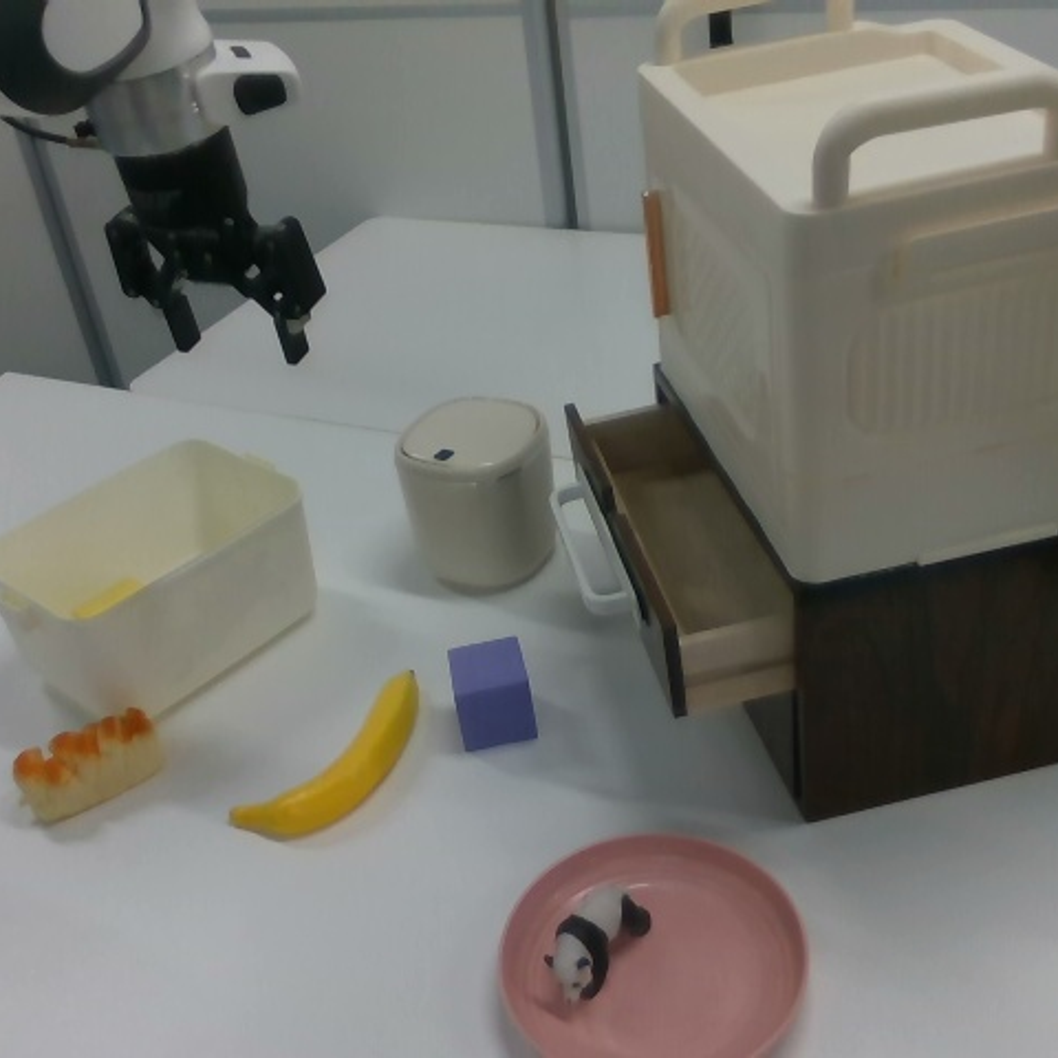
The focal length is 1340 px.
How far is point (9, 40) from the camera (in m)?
0.69
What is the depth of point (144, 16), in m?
0.74
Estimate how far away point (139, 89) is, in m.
0.79
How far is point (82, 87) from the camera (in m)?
0.72
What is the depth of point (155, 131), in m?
0.81
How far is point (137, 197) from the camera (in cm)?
85.1
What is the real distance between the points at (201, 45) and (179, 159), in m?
0.07
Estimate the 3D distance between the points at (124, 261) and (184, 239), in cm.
6.0
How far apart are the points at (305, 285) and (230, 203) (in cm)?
7.4
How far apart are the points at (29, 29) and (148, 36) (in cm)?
9.9
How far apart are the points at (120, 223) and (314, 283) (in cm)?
14.0
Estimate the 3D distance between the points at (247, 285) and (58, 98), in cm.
19.9
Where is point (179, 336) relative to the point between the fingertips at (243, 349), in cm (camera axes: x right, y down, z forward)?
-4.6, -1.0, 0.0
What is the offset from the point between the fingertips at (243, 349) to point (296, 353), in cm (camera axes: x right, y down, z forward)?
4.3, 0.7, -2.7
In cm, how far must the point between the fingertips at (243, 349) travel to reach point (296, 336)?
5.9
